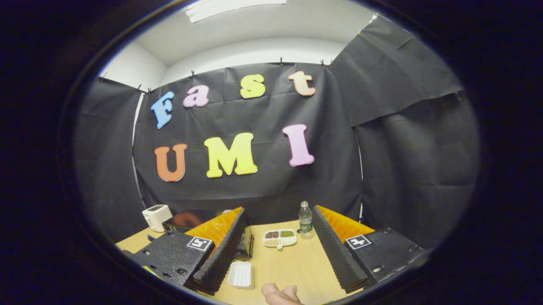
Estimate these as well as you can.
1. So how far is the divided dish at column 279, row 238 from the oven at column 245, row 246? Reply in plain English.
The real-world distance between the divided dish at column 279, row 238 and the oven at column 245, row 246 is approximately 194 mm.
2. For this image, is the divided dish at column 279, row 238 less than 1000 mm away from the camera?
Yes
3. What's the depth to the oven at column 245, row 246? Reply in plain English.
The oven at column 245, row 246 lies at roughly 400 mm from the camera.
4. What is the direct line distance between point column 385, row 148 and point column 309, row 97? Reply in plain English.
As the crow flies, point column 385, row 148 to point column 309, row 97 is 677 mm.
